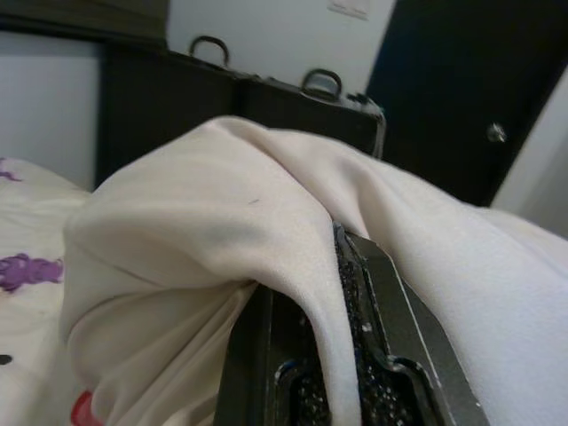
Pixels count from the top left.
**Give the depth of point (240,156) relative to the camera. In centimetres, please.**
11.3 centimetres

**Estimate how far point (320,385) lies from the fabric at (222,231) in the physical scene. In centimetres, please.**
3.5 centimetres

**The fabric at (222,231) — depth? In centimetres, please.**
7.5 centimetres

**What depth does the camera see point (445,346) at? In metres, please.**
0.061 metres

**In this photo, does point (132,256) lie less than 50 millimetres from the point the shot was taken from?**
no

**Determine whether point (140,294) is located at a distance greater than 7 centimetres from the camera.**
yes

